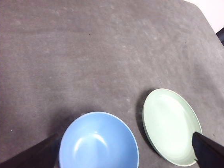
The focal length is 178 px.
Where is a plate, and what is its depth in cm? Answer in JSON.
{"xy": [172, 125], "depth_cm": 47.2}
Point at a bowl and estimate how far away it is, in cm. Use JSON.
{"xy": [98, 151], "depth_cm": 33.5}
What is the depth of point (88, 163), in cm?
31.6
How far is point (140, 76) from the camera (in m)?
0.498
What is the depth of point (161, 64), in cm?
58.1
